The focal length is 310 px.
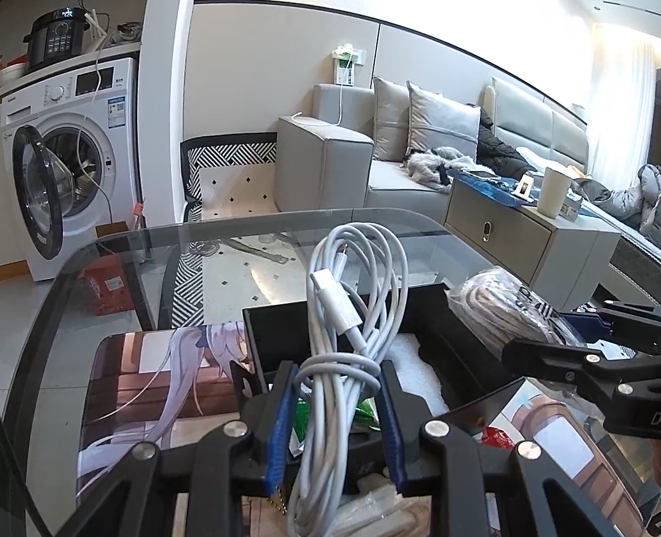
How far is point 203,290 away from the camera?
0.353 meters

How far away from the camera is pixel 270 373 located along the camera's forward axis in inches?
9.52

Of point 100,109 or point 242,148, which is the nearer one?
point 100,109

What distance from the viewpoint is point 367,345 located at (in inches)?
4.22

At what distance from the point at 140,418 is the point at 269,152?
5.317 ft

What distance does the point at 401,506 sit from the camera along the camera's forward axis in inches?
4.70

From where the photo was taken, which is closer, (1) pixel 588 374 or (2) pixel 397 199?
(1) pixel 588 374

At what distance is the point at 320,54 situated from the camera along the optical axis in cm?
140.7

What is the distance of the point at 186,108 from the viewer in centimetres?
133.2

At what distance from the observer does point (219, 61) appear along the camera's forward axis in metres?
1.254

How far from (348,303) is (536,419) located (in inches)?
10.02

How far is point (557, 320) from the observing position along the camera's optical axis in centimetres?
14.3

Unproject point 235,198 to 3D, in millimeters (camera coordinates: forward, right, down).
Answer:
(1694, -540, -402)

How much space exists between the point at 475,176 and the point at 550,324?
893 millimetres

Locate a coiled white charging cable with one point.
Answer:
(350,327)

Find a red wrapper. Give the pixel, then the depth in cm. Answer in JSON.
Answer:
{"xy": [497, 438], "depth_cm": 18.4}

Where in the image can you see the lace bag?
(506,307)

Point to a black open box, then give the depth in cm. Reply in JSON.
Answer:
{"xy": [461, 352], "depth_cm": 24.1}

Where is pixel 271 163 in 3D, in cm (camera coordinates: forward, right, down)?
(165.4, -33.1, -58.7)

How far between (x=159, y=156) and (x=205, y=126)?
560 mm

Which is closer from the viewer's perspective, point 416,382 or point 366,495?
point 366,495

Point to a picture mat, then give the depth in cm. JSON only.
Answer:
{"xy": [136, 387], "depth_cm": 21.5}
